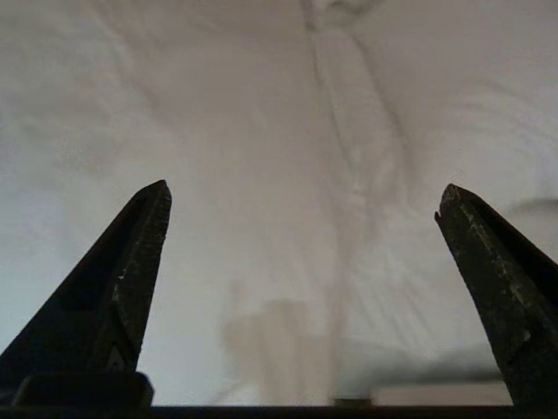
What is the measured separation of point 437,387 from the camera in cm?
55.9

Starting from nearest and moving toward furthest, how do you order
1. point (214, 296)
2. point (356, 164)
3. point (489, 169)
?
point (214, 296)
point (489, 169)
point (356, 164)

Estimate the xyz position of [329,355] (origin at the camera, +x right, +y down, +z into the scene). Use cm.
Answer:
(6.3, 18.5, 47.1)

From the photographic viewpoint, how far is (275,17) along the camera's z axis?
36.68 inches

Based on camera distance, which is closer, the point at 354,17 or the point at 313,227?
the point at 313,227

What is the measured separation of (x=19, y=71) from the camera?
0.658 meters

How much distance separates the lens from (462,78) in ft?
1.921

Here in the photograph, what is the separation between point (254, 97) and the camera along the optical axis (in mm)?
627

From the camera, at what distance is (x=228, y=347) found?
0.422 meters

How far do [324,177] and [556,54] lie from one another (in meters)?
0.374

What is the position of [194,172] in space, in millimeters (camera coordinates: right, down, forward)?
(-116, -50, 509)

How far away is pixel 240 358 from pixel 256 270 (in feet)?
0.335

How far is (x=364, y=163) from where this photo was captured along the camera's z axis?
0.665m

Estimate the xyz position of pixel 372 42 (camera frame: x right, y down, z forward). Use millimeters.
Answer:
(210, -376, 843)

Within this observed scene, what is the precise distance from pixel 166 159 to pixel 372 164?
34.5cm

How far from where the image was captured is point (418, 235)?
0.581 m

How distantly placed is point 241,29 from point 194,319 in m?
0.650

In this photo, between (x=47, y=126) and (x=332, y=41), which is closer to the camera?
(x=47, y=126)

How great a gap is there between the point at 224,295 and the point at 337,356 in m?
0.217

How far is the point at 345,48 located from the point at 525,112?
18.85 inches

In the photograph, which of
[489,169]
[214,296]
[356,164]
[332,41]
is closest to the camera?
[214,296]

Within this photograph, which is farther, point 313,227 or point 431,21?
point 431,21

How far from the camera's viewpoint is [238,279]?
450mm
